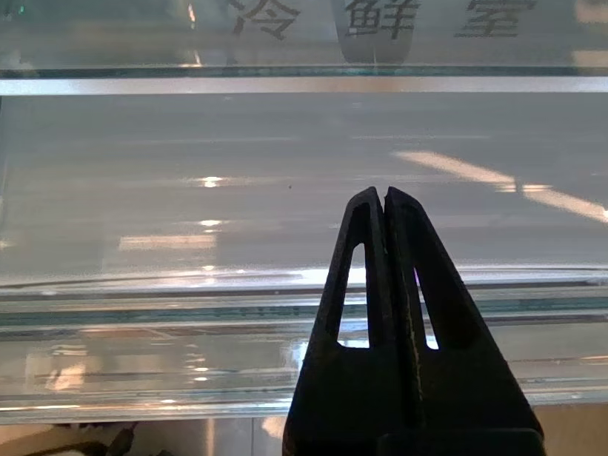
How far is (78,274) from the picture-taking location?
26.3cm

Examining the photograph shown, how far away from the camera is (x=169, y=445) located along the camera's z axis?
103.6 cm

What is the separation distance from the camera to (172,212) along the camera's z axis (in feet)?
0.875

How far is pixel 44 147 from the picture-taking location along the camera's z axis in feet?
0.913

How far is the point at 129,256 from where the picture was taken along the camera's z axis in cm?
26.5

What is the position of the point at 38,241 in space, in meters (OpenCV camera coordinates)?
(-0.142, 0.007, 0.269)

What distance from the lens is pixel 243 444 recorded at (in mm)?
1029

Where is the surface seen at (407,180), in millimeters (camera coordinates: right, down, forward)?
(55, -26, 254)

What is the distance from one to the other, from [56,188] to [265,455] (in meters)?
0.897

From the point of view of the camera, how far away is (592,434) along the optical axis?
957 millimetres

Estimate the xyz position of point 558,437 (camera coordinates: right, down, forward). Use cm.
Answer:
(52.7, 43.4, 96.3)

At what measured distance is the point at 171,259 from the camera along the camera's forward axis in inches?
10.31

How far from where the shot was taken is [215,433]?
1.035 meters
